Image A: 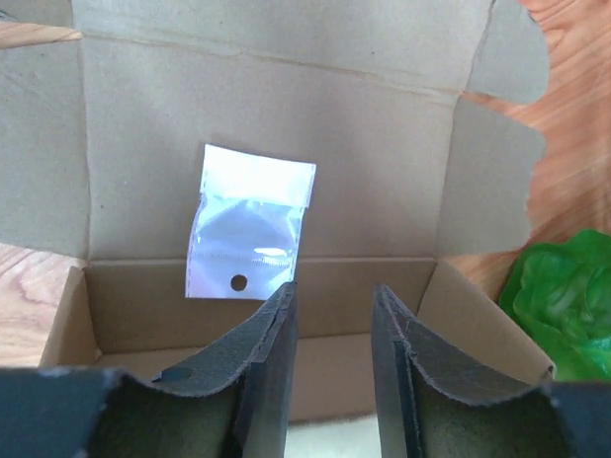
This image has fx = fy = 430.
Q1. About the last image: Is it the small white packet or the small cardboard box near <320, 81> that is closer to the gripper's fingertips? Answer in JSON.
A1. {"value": "small white packet"}

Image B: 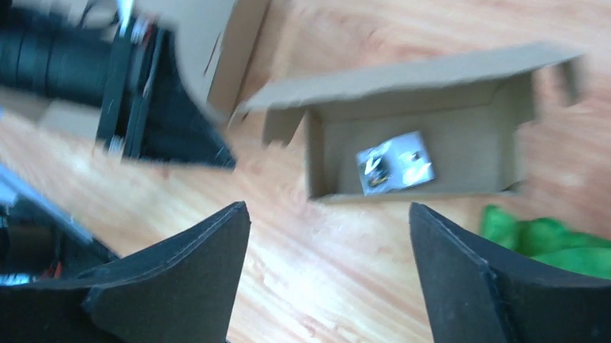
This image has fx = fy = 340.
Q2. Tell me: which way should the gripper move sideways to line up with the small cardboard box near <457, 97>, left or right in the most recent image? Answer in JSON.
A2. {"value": "right"}

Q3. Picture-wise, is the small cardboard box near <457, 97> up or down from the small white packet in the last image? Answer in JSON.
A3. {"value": "up"}

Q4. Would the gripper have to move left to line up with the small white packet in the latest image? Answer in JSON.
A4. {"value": false}

